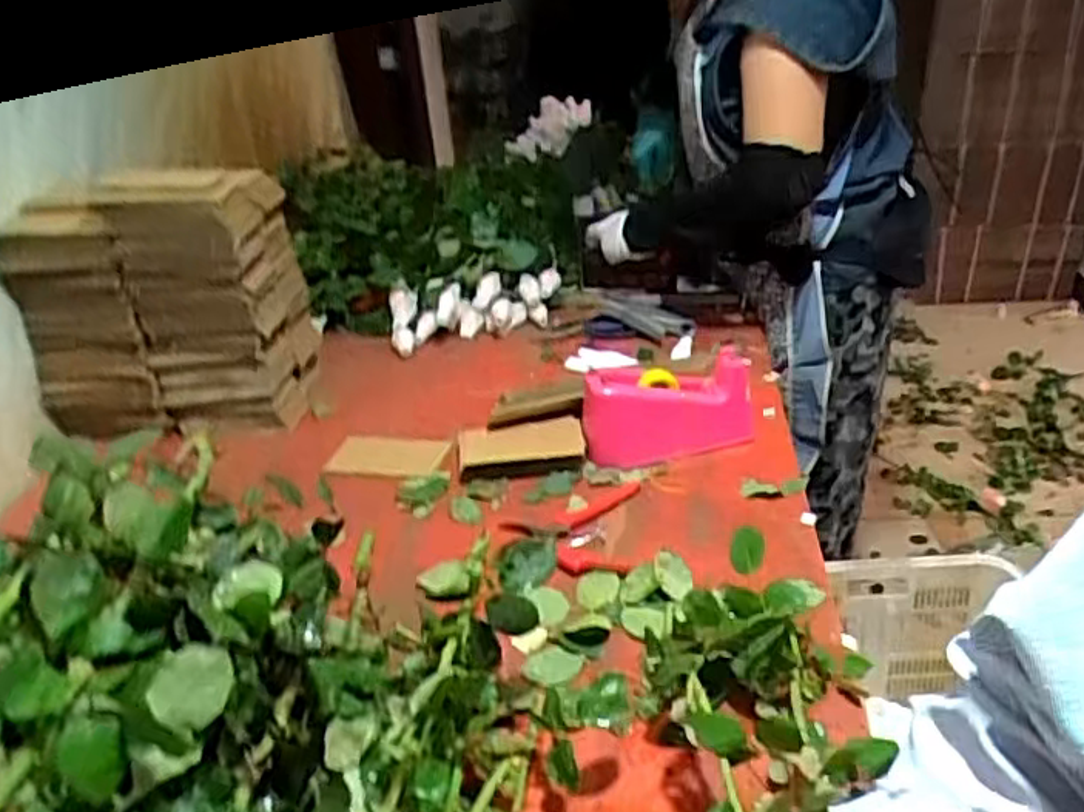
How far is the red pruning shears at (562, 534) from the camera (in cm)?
96.9
